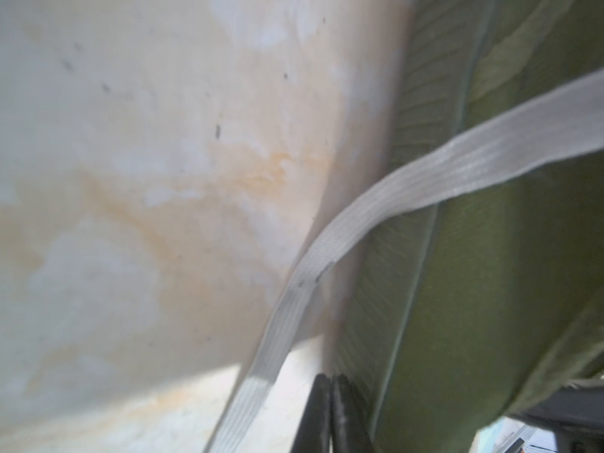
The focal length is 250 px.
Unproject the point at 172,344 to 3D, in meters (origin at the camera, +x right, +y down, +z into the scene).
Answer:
(-0.037, 0.032, 0.076)

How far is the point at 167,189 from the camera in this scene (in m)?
0.064

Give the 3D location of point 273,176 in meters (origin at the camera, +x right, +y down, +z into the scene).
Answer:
(-0.008, -0.013, 0.075)

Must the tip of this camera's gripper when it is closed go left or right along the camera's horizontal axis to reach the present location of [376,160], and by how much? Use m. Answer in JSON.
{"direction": "right", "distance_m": 0.019}

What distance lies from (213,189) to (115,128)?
0.022m

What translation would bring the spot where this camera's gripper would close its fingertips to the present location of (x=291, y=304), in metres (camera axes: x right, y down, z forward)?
(-0.011, -0.028, -0.001)

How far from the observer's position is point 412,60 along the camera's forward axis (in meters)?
0.081

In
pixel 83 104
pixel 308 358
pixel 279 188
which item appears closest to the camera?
pixel 83 104

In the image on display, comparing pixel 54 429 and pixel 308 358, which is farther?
pixel 308 358

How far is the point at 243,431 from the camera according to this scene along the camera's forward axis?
0.100 m

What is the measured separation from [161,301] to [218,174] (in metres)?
0.036

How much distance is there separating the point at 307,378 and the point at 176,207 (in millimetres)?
87

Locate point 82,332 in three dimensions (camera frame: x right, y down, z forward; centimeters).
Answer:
(-5.2, 2.4, 6.4)

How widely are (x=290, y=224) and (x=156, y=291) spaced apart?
4.1cm

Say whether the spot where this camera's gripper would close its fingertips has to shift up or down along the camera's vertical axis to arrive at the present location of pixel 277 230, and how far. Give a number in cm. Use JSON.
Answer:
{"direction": "up", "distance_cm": 5.3}

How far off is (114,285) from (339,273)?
7.1 centimetres

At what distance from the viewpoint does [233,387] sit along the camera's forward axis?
3.58 inches

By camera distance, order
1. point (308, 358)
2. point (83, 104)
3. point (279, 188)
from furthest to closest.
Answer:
point (308, 358) → point (279, 188) → point (83, 104)

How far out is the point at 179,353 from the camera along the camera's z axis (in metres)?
0.078

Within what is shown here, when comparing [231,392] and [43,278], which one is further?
[231,392]

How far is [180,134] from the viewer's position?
0.061m

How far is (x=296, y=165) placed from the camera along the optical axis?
77 millimetres

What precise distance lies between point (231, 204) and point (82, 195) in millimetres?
30

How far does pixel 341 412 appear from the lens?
0.227 ft

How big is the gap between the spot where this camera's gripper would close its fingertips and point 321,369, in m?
0.021

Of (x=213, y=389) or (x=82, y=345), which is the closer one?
(x=82, y=345)

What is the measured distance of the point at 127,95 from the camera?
0.055 metres
